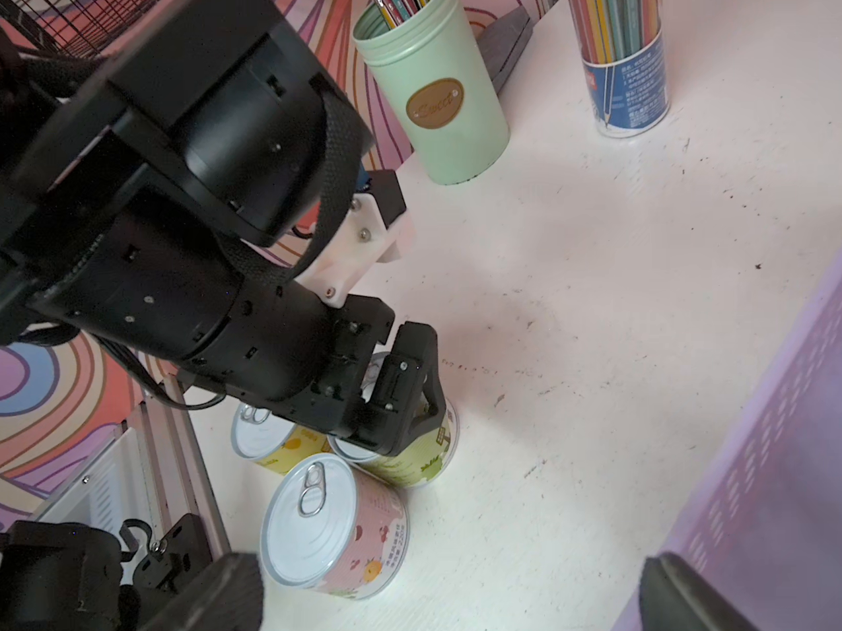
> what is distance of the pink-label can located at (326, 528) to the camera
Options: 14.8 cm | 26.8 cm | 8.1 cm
26.8 cm
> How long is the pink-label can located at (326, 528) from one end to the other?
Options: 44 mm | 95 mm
95 mm
